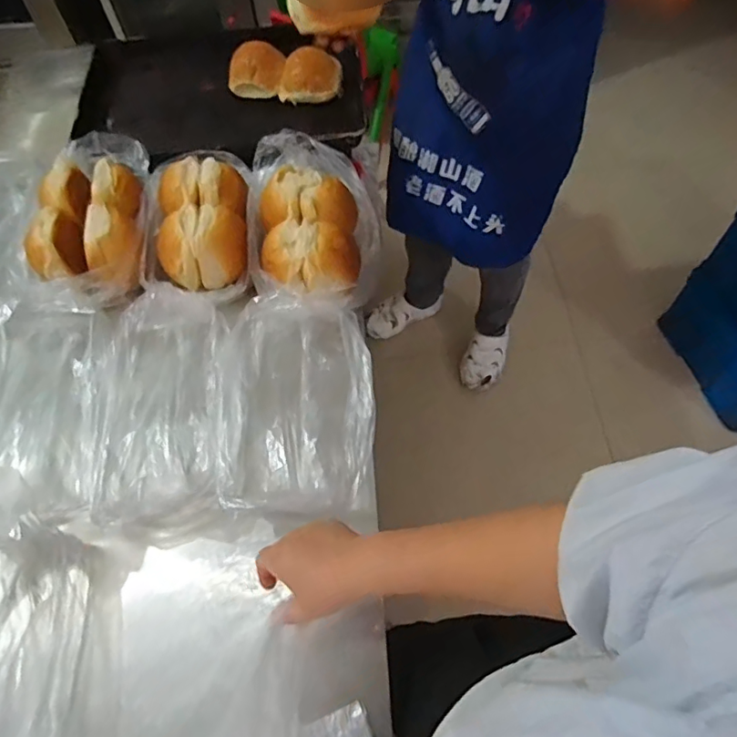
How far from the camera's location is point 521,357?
5.537 feet

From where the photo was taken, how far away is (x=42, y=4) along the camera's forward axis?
206.1 cm

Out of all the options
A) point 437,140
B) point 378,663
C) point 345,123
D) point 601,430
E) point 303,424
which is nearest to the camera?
point 378,663

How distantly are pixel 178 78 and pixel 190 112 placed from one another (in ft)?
0.235

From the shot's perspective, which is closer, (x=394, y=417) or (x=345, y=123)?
(x=345, y=123)

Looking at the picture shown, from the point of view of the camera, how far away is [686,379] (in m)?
1.669

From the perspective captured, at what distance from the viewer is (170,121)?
118.3cm

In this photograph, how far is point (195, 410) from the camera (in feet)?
2.585

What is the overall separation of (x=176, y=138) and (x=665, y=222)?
1581mm

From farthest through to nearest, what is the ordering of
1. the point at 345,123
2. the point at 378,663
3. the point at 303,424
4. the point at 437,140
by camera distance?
the point at 345,123 > the point at 437,140 > the point at 303,424 > the point at 378,663

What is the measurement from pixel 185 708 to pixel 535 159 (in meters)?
1.009

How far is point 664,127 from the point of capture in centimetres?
181.9

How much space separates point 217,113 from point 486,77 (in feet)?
2.059

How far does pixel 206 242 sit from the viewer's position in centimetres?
81.7

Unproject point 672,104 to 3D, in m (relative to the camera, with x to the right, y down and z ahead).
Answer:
(1.064, -0.924, 1.857)

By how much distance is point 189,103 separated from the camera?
46.58 inches

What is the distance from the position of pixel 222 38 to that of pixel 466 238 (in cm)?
71.0

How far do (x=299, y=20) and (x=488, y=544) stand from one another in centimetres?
73.1

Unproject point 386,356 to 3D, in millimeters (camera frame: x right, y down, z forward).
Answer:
(59, -38, 1719)

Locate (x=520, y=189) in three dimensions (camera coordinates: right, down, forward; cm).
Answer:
(29.2, -34.3, 101.8)

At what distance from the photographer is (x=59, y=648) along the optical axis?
61.2 centimetres

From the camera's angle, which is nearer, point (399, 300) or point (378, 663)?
point (378, 663)

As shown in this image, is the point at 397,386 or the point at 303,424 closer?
the point at 303,424
